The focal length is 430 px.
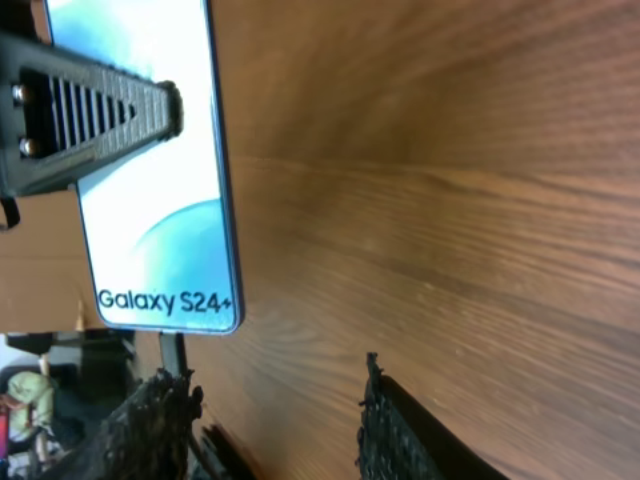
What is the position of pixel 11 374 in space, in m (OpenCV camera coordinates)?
(-2.416, 1.052, 3.167)

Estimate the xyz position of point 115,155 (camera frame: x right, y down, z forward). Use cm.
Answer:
(-8.2, -3.4, 16.6)

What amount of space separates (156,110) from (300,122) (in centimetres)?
30.3

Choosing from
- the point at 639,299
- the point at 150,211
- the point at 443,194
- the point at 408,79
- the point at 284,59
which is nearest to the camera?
the point at 150,211

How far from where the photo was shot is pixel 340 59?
0.401m

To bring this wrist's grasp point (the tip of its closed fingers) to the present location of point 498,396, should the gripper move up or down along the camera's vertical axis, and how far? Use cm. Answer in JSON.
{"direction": "down", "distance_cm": 6.3}

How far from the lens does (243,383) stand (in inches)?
20.67

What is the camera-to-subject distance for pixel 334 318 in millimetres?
399

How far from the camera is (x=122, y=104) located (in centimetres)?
15.6

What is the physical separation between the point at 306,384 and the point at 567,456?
0.236 metres

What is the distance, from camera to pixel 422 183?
1.072 ft

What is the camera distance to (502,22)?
28.2cm

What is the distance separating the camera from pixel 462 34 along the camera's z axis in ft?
0.997

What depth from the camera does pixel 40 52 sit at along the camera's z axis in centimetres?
15.4

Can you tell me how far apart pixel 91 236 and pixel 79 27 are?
8.8cm

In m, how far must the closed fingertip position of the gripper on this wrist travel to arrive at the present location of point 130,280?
0.118

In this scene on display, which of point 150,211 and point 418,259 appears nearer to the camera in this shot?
point 150,211

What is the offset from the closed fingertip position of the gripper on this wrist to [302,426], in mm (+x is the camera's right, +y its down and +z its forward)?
(-10, 151, 337)

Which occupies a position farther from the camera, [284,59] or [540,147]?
[284,59]

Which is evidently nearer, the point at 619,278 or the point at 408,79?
the point at 619,278

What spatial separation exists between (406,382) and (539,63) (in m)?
0.231

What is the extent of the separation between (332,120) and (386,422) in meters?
0.358

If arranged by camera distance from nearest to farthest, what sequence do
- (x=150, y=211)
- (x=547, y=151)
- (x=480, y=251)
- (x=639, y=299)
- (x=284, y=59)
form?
(x=150, y=211)
(x=639, y=299)
(x=547, y=151)
(x=480, y=251)
(x=284, y=59)

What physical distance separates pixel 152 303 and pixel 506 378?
0.706 feet

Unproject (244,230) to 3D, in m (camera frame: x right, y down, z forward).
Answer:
(-0.094, -0.012, 0.532)

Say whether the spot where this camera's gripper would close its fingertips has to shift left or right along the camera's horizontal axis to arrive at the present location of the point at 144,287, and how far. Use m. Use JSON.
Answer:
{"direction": "left", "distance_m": 0.068}

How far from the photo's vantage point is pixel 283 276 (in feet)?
1.520
